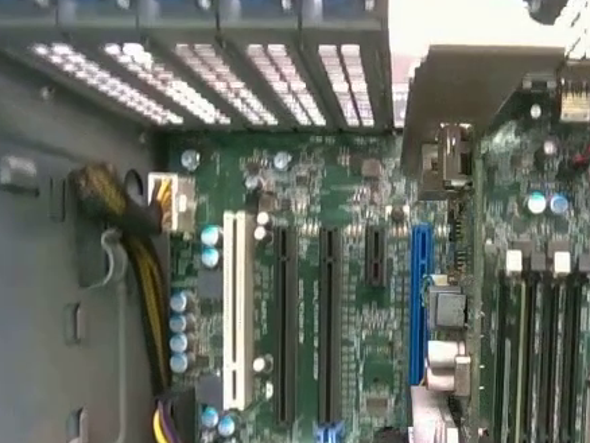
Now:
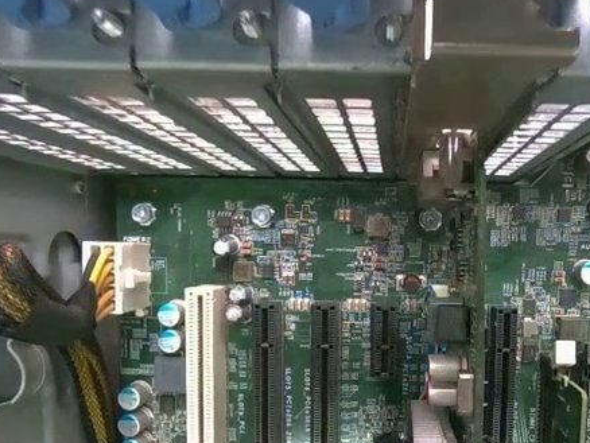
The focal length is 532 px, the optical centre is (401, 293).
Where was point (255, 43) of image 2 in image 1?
[289, 12]
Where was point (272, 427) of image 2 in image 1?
[289, 326]
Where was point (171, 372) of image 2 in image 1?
[211, 282]
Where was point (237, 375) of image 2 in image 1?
[261, 286]
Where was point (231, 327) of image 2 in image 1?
[257, 248]
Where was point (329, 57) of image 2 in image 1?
[332, 20]
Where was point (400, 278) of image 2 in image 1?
[388, 209]
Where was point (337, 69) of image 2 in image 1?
[337, 28]
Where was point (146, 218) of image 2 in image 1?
[192, 163]
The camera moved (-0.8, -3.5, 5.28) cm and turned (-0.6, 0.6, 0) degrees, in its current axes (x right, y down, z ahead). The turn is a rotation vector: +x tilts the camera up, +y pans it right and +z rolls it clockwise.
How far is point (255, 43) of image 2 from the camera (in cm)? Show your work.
In image 1: (289, 12)
Lens distortion: small
Corrected for the turn = (289, 12) rotated by (0.6, -0.6, 0) degrees = (283, 4)
Shift in y = 4 − 43 = -39 px
Pixels from centre = 4 − 293 = -289 px
Depth = (focal length × move down − pixels from centre × move ahead) / shift = (532 × (-3.5) − (-289) × 5.28) / (-39) = (-1862 − (-1525.92)) / (-39) = -336.08 / (-39) = 8.6 cm
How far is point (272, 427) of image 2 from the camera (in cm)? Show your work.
In image 1: (289, 326)
Lens distortion: small
Corrected for the turn = (289, 326) rotated by (0.6, -0.6, 0) degrees = (283, 320)
Shift in y = 320 − 427 = -107 px
Pixels from centre = 320 − 293 = 27 px
Depth = (focal length × move down − pixels from centre × move ahead) / shift = (532 × (-3.5) − 27 × 5.28) / (-107) = (-1862 − 142.56) / (-107) = -2004.56 / (-107) = 18.7 cm
